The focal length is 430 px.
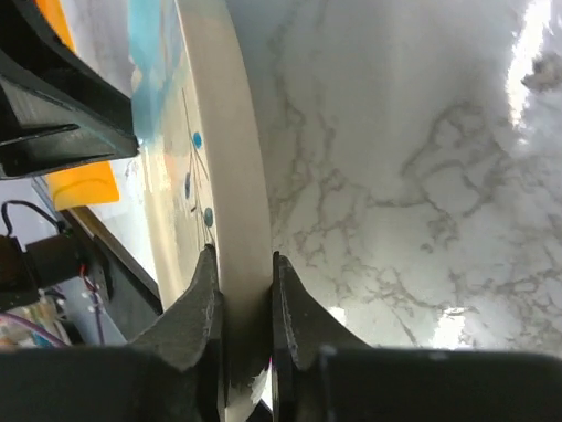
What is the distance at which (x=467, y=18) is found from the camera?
11.5cm

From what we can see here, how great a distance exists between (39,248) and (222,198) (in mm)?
511

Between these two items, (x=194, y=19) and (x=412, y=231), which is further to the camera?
(x=412, y=231)

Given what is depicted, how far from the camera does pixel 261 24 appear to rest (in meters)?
0.177

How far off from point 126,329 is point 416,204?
1.483 feet

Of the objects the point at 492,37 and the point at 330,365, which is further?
the point at 492,37

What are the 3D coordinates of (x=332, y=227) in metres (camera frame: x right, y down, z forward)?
(0.021, 0.007, 0.181)

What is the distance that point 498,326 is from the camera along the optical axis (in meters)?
0.137

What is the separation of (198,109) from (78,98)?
202 mm

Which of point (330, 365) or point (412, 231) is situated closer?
point (330, 365)

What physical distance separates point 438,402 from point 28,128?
0.885 ft

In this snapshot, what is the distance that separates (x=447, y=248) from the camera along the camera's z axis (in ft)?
0.466

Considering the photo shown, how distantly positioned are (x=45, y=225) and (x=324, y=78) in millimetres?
746

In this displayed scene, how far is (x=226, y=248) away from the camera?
0.106 metres

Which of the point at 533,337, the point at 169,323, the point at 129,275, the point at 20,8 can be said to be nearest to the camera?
the point at 169,323

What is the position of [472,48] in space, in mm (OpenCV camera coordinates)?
(51, -44, 117)

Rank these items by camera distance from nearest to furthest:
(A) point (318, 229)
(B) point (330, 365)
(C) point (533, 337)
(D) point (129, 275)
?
(B) point (330, 365) < (C) point (533, 337) < (A) point (318, 229) < (D) point (129, 275)

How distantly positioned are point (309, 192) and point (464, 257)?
0.069m

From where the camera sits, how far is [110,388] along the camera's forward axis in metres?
0.032

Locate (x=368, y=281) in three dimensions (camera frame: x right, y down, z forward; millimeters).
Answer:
(35, 28, 175)

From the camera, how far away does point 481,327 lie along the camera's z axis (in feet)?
0.464

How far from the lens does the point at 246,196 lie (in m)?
0.106

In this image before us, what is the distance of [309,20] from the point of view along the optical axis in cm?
15.7
